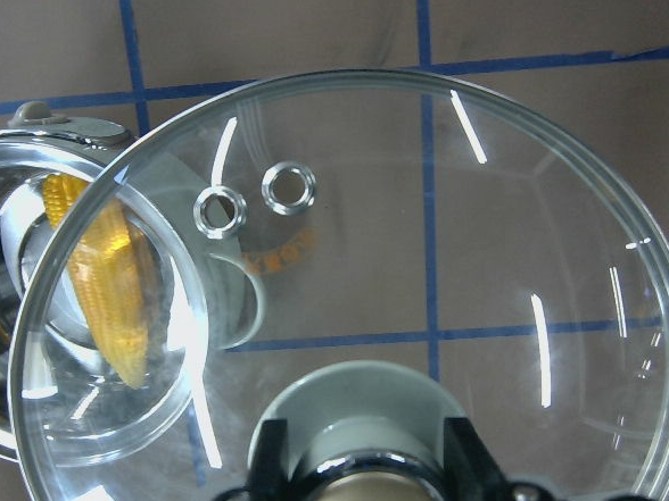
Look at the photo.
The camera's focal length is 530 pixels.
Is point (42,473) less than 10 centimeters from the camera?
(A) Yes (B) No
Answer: B
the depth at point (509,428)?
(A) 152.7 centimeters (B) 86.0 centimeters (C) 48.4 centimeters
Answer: C
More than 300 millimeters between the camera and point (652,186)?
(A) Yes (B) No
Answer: A
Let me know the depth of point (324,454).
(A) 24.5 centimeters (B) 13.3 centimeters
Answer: B
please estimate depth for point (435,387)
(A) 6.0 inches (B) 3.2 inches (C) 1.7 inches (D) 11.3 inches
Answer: A
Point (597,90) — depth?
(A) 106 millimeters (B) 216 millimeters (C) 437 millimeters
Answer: C
